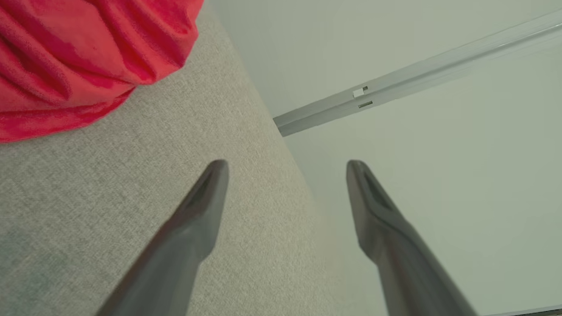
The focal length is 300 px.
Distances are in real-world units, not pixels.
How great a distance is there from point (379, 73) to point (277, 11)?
253 millimetres

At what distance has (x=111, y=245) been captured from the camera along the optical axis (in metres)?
0.158

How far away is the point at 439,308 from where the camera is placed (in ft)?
0.202

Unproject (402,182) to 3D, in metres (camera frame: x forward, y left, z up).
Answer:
(0.762, -0.312, -0.062)

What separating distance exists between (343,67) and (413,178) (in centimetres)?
33.3

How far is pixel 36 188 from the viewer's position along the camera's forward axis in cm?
13.2

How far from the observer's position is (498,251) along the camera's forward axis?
0.826 metres

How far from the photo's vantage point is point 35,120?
0.134 meters

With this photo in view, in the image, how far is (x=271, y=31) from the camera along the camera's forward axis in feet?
2.061

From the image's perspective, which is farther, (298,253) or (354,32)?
(354,32)

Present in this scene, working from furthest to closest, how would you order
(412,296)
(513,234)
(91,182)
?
(513,234) → (91,182) → (412,296)

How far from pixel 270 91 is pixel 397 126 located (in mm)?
309

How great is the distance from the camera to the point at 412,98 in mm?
644

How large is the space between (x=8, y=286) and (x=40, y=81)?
0.281 feet

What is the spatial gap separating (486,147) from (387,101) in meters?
0.253

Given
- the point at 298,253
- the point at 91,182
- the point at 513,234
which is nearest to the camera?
the point at 91,182

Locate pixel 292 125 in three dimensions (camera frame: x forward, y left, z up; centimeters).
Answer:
(75.3, -2.9, 8.3)

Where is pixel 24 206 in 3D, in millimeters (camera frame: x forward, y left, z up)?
(127, 114, -21)

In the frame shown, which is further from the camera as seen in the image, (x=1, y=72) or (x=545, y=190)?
(x=545, y=190)

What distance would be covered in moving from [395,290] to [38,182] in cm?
15.5

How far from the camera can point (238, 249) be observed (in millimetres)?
254

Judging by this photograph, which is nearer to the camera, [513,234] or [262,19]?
[262,19]

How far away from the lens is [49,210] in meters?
0.135
